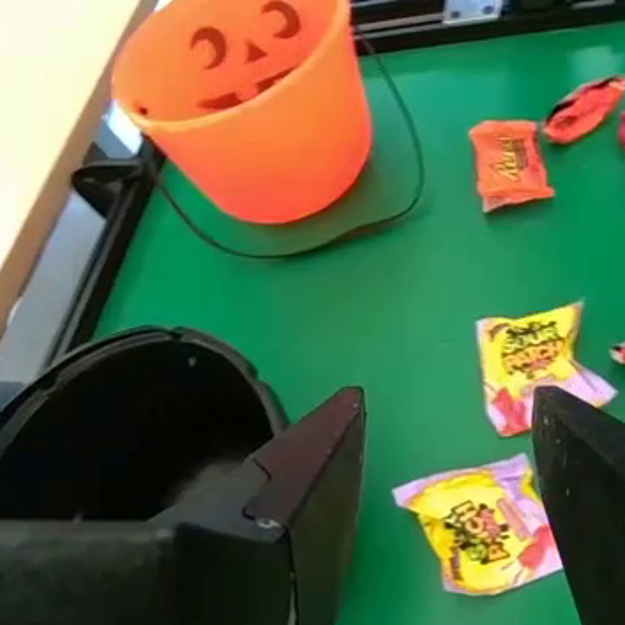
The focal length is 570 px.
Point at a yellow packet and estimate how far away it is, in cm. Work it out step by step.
Pixel: (472, 519)
Edges: (459, 470), (496, 593)
Span in the image = sqrt((496 - 459)^2 + (593 - 470)^2) = 128 px
True span ≈ 6.6 cm
Distance = focal length * true span / span in the image = 570 * 6.6 / 128 = 29.4 cm
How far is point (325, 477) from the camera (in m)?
0.072
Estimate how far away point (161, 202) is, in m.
0.531
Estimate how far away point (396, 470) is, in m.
0.353
